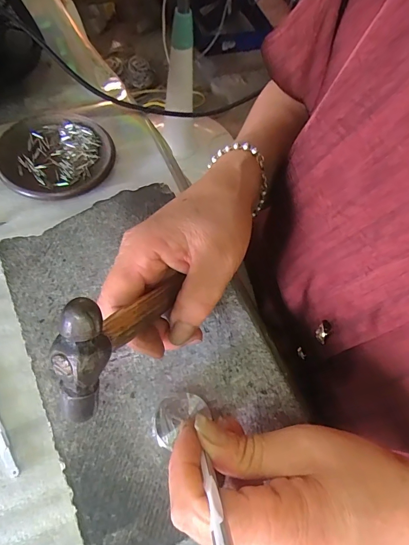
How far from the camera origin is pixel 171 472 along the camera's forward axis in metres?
0.159

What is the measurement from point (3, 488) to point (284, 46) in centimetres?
39.5

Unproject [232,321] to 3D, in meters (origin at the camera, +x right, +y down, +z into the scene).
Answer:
(0.020, 0.036, 0.267)

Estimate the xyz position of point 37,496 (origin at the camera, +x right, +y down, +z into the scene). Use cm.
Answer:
(-11.5, 15.4, 23.9)

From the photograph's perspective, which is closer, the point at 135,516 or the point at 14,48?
the point at 135,516

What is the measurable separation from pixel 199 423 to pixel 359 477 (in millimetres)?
73

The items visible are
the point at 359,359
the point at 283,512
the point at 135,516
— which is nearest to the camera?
the point at 283,512

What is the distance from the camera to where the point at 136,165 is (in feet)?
1.287

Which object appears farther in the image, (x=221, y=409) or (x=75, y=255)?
(x=75, y=255)

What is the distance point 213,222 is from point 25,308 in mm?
142

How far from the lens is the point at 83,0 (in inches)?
48.71

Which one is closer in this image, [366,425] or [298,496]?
[298,496]

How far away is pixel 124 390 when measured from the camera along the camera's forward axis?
23.1cm

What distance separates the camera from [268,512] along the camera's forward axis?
5.64 inches

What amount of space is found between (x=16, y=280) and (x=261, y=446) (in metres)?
0.196

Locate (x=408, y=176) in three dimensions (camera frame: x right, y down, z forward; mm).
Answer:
(103, -48, 200)

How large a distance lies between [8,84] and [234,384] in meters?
0.436

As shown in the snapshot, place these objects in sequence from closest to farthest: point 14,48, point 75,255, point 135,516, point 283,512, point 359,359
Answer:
point 283,512 → point 135,516 → point 359,359 → point 75,255 → point 14,48

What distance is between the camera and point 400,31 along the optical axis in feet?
0.638

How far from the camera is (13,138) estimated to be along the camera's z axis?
38.0 cm

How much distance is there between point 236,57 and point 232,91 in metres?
0.220

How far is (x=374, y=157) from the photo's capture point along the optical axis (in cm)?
21.1

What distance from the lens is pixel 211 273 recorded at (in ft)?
0.686
